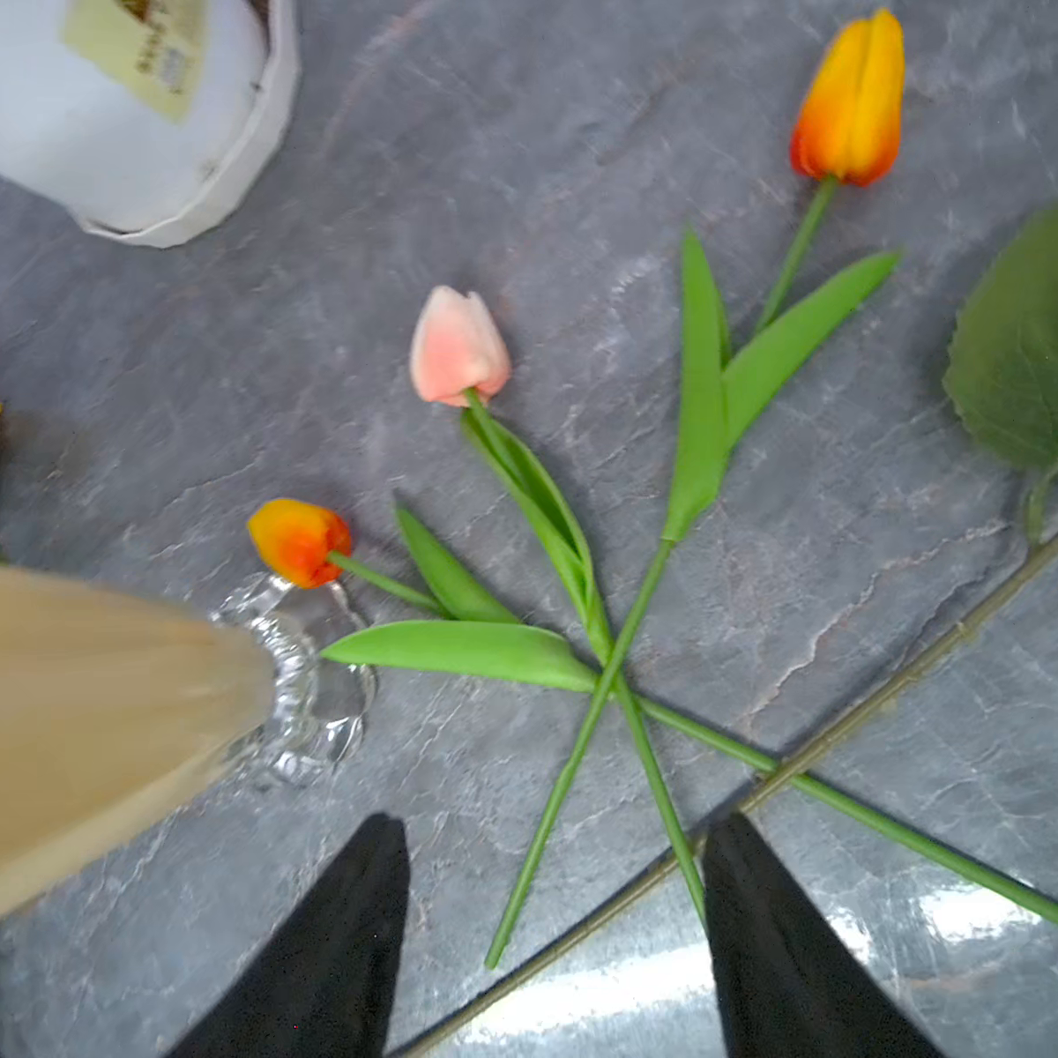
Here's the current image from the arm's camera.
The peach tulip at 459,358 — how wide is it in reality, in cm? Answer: 3.8 cm.
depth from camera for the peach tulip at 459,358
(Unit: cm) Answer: 22.4 cm.
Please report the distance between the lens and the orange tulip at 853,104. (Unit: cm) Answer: 18.4 cm.
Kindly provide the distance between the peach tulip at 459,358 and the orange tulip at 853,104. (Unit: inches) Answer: 5.8 in.
